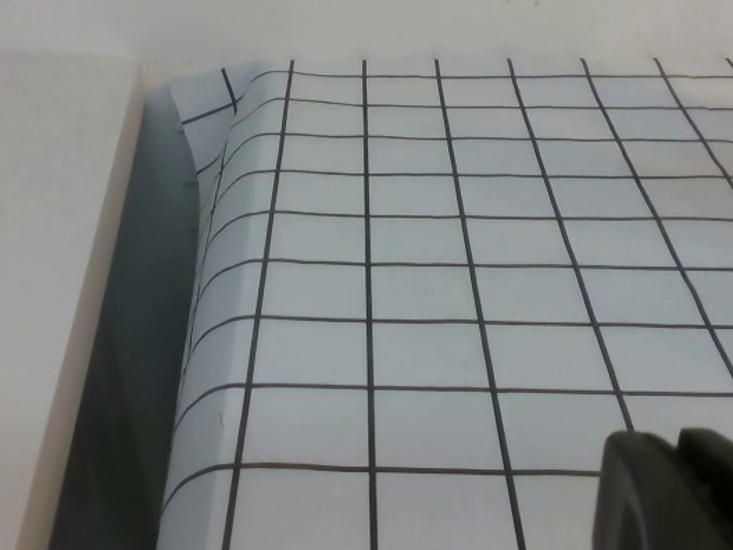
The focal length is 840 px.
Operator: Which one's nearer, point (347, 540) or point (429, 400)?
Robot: Point (347, 540), it seems.
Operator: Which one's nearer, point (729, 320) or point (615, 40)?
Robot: Point (729, 320), it seems.
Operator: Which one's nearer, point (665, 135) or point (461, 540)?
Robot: Point (461, 540), it seems.
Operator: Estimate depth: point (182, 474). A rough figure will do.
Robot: It's roughly 30 cm from the lens.
